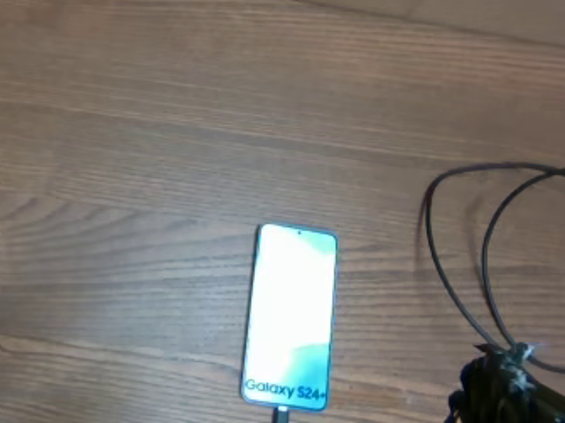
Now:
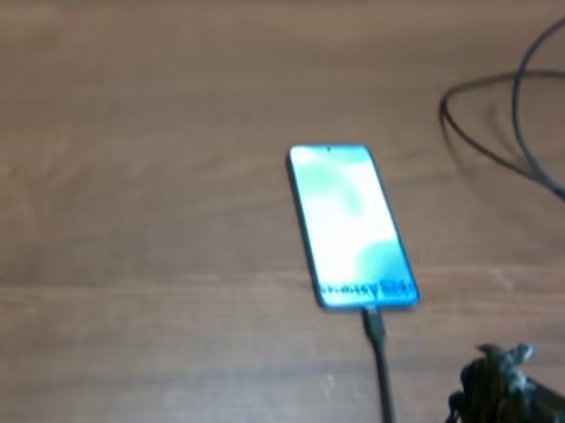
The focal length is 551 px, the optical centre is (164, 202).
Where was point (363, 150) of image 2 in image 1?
[332, 239]
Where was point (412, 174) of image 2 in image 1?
[370, 269]
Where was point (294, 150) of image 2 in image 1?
[266, 227]
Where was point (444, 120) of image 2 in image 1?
[425, 207]
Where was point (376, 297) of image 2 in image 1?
[290, 400]
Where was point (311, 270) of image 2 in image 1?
[242, 359]
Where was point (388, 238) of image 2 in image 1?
[321, 344]
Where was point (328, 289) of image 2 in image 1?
[251, 385]
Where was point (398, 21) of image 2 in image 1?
[428, 63]
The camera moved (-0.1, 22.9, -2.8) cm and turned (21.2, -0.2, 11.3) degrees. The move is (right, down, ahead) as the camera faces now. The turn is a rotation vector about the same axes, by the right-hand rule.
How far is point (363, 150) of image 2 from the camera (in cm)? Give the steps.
In image 1: (332, 239)
Lens distortion: small
With the camera's turn undone = (332, 239) rotated by (-21.2, 0.2, -11.3) degrees = (375, 419)
Disparity in y = 419 - 150 = 269 px
Pixels from centre = 419 - 202 = 217 px
Depth = (focal length · move down - pixels from centre · move ahead) / disparity = (551 · 22.9 - 217 · (-2.8)) / 269 = (12617.9 - (-607.6)) / 269 = 13225.5 / 269 = 49.2 cm
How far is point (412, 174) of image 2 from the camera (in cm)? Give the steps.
In image 1: (370, 269)
Lens distortion: small
With the camera's turn undone = (370, 269) rotated by (-21.2, 0.2, -11.3) degrees = (427, 445)
Disparity in y = 445 - 174 = 271 px
Pixels from centre = 445 - 202 = 243 px
Depth = (focal length · move down - pixels from centre · move ahead) / disparity = (551 · 22.9 - 243 · (-2.8)) / 271 = (12617.9 - (-680.4)) / 271 = 13298.3 / 271 = 49.1 cm
